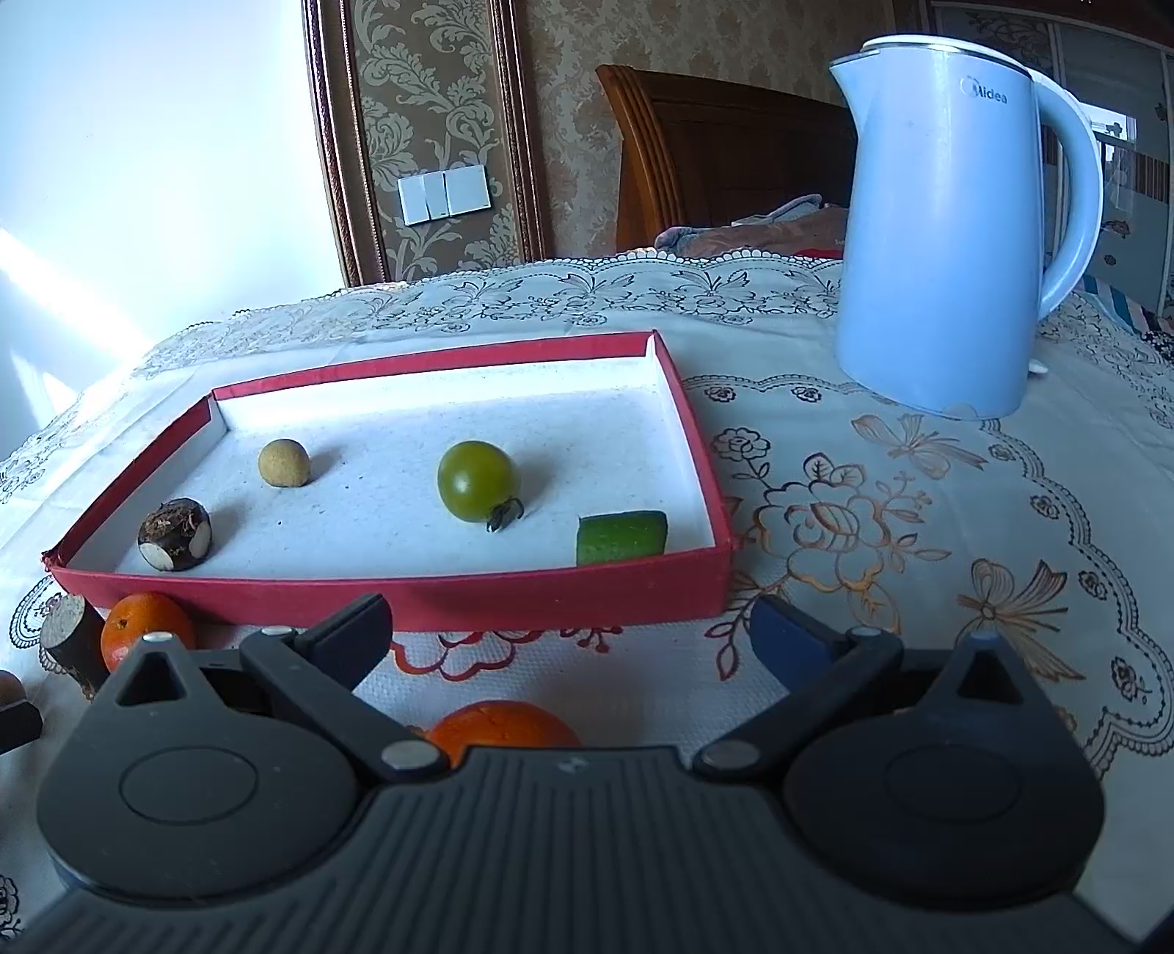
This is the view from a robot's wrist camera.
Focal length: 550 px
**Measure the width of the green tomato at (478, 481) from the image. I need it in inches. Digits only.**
1.3

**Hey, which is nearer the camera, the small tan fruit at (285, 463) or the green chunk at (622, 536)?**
green chunk

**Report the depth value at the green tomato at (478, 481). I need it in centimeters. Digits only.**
21.6

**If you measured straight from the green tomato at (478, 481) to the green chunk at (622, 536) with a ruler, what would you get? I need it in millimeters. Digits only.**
71

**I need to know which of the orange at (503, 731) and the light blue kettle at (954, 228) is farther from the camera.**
light blue kettle

